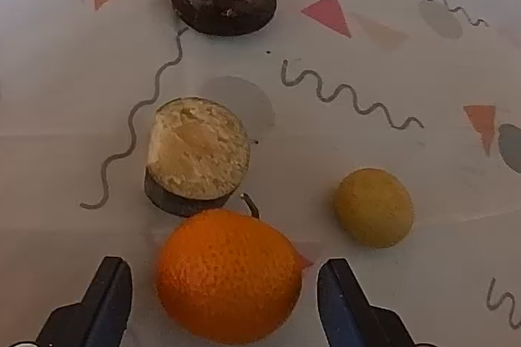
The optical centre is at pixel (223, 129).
### where is the small yellow ball relative to the camera? answer as x, y, z in meters, using x right, y down, z forward.
(0.049, 0.018, 0.143)

